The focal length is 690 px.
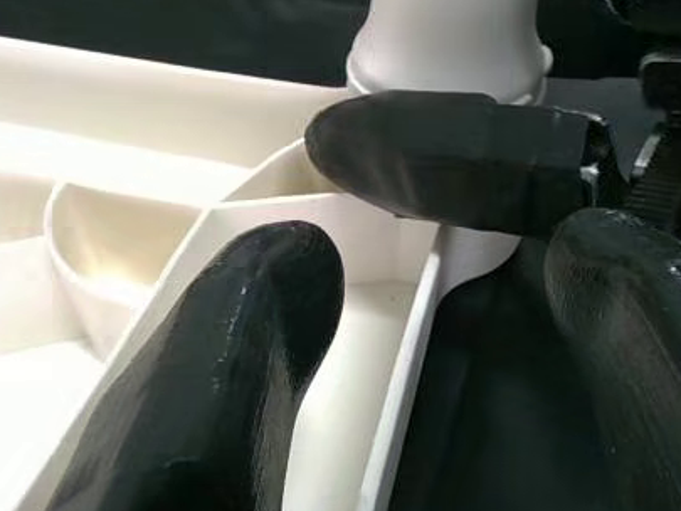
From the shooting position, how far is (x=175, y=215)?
0.174 meters

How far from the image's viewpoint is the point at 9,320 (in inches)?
6.89

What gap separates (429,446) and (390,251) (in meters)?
0.048

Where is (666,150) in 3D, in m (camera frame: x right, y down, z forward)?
(0.065, -0.021, 0.131)

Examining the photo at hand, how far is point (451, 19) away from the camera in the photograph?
14.6cm

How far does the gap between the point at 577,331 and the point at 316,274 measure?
0.036 metres

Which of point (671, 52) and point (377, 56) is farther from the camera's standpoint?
point (377, 56)

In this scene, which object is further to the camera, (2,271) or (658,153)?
(2,271)

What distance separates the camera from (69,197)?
17.7 centimetres

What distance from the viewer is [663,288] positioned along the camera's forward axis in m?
0.070

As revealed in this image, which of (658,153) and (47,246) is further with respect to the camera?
(47,246)

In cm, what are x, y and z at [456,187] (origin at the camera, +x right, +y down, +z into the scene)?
(2.2, -1.3, 13.0)

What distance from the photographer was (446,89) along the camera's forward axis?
156mm

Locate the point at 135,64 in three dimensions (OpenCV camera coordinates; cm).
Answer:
(-5.6, -5.3, 18.7)

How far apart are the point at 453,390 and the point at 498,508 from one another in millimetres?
30

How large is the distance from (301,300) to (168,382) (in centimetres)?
2.7

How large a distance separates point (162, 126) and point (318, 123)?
0.066m

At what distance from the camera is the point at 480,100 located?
0.435 ft

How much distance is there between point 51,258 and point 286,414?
0.367ft

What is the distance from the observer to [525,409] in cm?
16.4

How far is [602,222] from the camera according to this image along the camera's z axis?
0.093m
